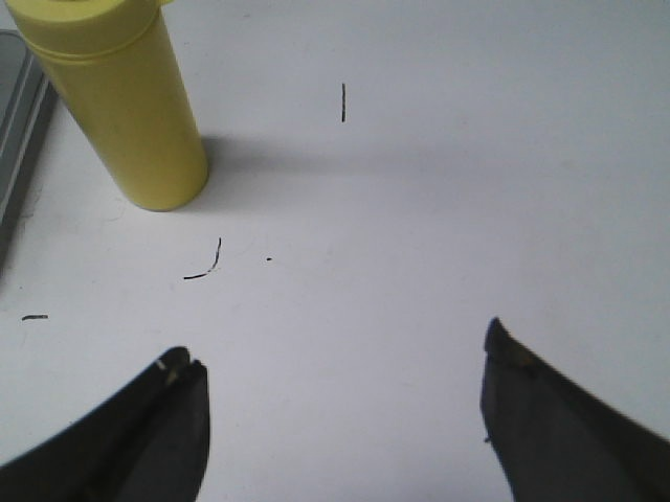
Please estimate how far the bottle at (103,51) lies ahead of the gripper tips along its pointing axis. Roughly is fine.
Around 0.15 m to go.
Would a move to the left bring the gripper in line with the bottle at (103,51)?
yes
